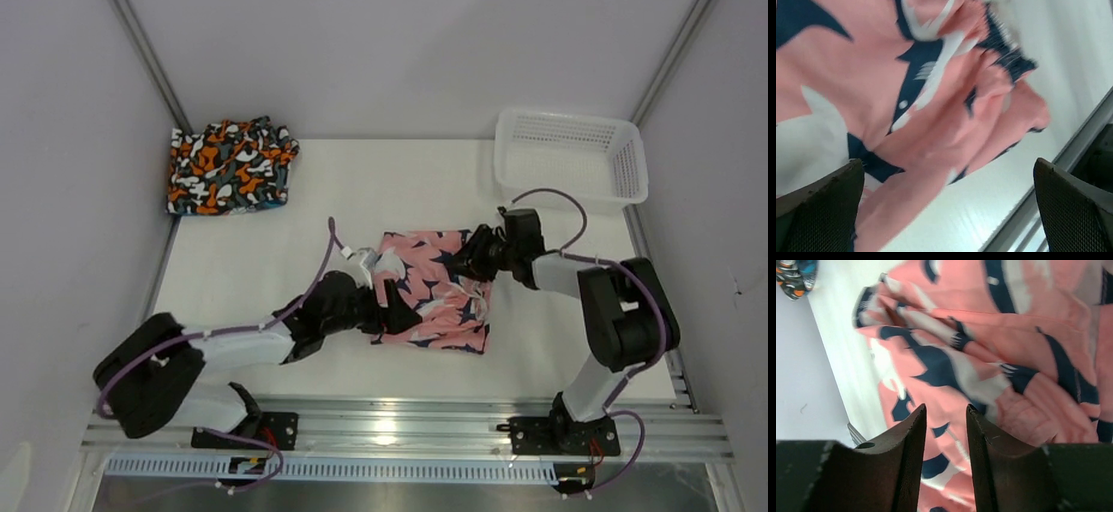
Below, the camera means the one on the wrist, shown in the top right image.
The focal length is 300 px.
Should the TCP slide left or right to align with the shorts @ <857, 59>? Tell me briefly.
Pretty sure it's left.
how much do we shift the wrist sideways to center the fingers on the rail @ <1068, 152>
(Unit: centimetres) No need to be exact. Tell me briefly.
Around 17cm to the right.
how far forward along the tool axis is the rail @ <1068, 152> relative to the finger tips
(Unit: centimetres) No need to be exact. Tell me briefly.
It's 16cm.
